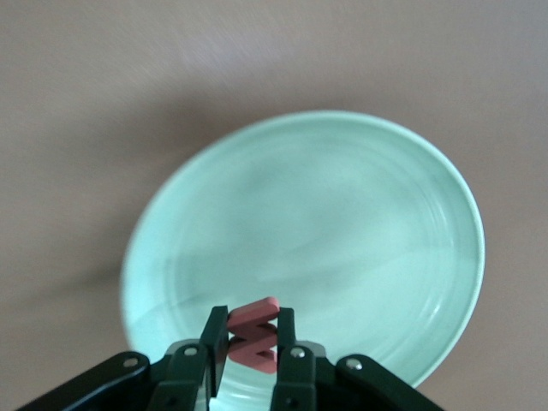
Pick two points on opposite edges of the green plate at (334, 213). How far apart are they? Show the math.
True span ≈ 18.4 cm
Edge pixels: (137, 225), (483, 258)
Span in the image = √((483 − 137)² + (258 − 225)²) = 348 px
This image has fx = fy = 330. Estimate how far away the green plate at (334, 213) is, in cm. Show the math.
Distance = focal length × true span ÷ span in the image = 330 × 18.4 ÷ 348 = 17.4 cm
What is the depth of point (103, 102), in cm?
15.7
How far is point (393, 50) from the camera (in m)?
0.17
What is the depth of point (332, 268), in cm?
19.6
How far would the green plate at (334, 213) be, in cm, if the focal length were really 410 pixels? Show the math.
Distance = focal length × true span ÷ span in the image = 410 × 18.4 ÷ 348 = 21.7 cm
